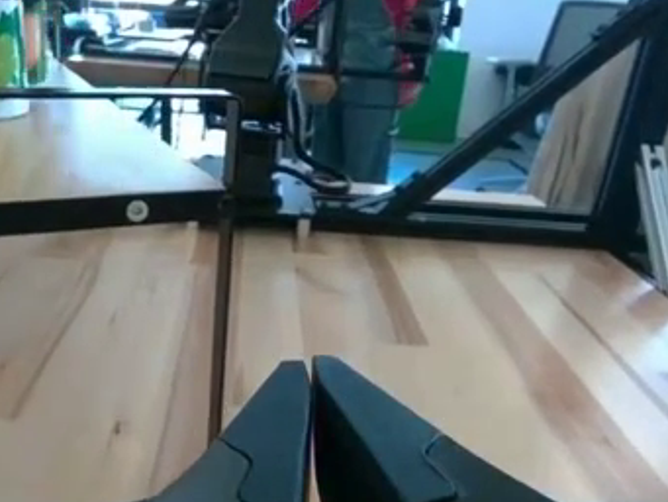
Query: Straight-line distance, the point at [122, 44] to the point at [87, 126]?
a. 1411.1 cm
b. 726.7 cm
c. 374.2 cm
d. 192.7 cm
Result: d
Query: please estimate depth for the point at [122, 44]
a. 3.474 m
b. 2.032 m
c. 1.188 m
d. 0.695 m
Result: b
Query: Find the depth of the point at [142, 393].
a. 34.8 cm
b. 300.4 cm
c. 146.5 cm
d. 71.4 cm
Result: a
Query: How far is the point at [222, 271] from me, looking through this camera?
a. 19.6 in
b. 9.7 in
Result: b
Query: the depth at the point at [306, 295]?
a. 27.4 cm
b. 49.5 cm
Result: b
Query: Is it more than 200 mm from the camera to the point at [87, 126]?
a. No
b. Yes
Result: b
